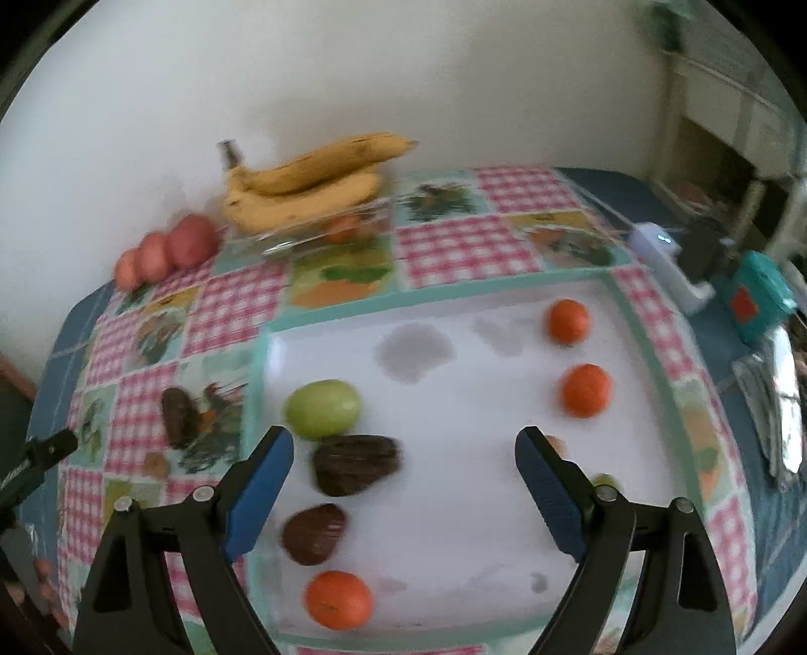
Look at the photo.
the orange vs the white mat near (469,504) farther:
the white mat
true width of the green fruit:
1.3 in
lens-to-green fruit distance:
6.9 in
